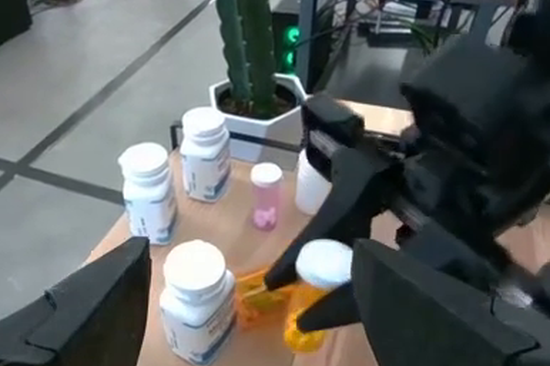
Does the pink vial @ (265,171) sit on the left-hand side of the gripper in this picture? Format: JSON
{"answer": false}
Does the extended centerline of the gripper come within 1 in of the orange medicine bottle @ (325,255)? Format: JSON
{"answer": false}
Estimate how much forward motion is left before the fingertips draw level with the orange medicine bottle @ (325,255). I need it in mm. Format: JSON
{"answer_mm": 95}
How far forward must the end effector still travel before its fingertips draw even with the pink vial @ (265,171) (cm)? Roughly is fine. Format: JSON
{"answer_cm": 29}
